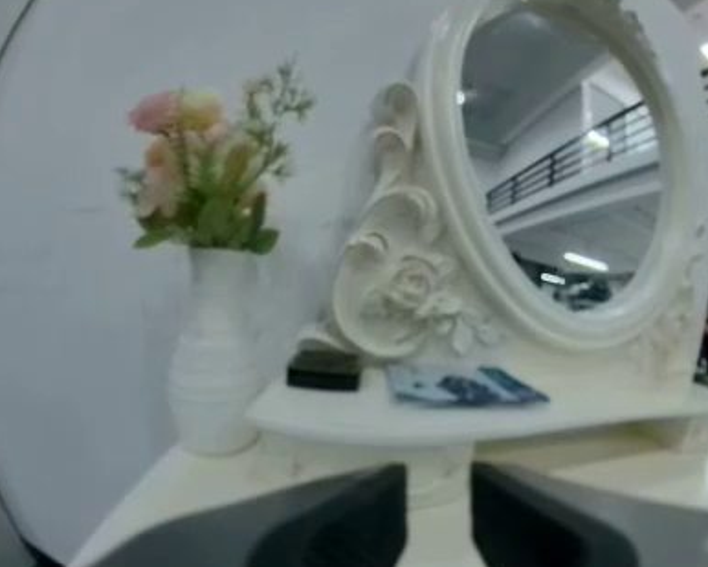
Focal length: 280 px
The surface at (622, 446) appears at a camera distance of 23 cm.
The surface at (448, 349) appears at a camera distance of 30 cm.
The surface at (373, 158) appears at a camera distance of 31 cm.
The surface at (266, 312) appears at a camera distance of 35 cm.
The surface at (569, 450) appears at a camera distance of 25 cm.
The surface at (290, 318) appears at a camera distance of 34 cm.
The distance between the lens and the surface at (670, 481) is 13 cm.
